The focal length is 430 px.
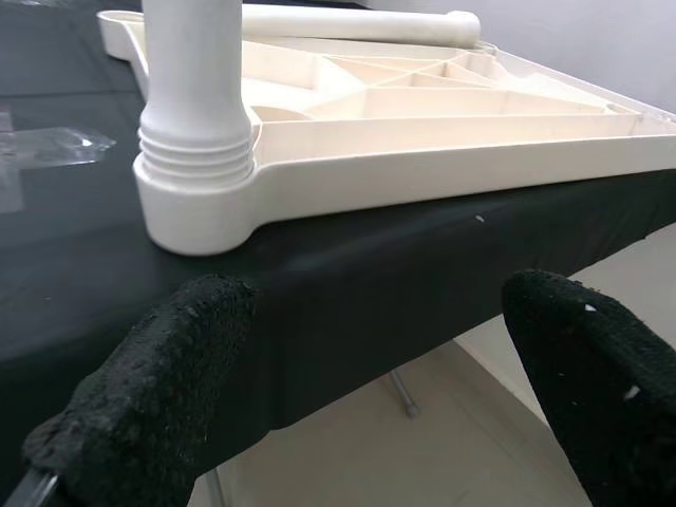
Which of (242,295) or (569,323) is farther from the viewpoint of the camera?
(242,295)

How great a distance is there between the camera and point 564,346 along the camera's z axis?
75mm

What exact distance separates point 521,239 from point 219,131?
218 mm

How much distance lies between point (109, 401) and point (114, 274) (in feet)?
0.453

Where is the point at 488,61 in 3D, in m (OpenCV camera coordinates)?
(0.177, -0.231, 0.514)

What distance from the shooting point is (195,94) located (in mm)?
154

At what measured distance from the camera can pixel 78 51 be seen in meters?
0.385

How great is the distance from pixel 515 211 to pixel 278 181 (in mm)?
165

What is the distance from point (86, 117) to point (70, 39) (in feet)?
0.601

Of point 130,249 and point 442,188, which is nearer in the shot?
point 130,249

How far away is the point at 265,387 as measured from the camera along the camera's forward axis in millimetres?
219

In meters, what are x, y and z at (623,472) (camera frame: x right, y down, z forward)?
(0.041, 0.031, 0.062)

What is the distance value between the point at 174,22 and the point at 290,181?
0.274 feet

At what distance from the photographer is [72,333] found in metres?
0.154

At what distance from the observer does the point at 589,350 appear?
0.226 feet

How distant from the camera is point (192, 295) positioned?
0.080 metres

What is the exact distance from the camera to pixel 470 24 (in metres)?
0.541

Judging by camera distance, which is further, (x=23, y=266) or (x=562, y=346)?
(x=23, y=266)

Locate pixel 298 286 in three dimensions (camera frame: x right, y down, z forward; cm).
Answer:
(-2.0, 1.5, 20.4)

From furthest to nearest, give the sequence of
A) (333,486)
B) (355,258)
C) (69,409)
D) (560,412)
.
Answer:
(333,486) → (355,258) → (560,412) → (69,409)

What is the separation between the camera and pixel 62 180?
226mm

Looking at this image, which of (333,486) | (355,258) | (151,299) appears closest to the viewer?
(151,299)

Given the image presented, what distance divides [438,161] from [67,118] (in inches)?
9.44
